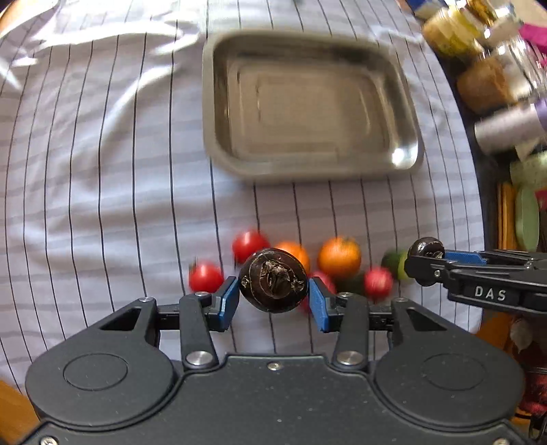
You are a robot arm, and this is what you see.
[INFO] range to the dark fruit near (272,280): 5.5 inches
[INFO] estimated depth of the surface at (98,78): 8.6 inches
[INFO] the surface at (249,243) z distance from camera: 8.9 inches
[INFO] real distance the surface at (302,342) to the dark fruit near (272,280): 6.2 inches
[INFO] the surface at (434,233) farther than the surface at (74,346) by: 10.0 inches
